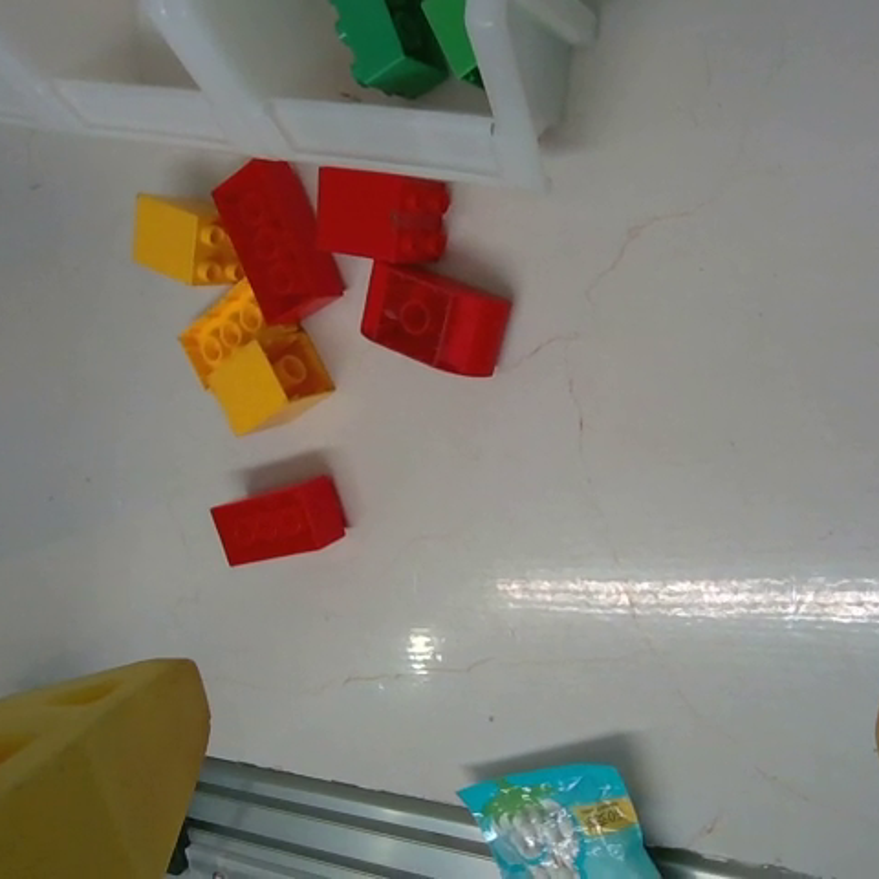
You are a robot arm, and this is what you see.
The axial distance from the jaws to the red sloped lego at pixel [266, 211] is 24.5 cm.
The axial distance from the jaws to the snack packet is 14.0 cm.
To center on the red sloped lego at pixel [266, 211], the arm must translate left.
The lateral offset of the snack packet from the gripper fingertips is 1.1 cm to the right.
